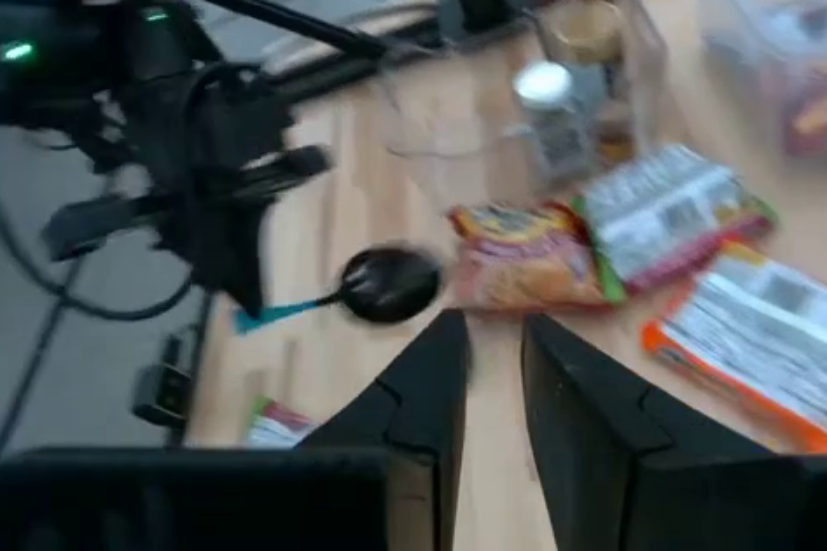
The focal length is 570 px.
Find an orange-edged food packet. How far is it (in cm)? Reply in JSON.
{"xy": [805, 347], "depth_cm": 37.0}
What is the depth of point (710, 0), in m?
0.57
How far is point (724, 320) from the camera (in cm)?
40.4
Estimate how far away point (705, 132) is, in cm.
53.7
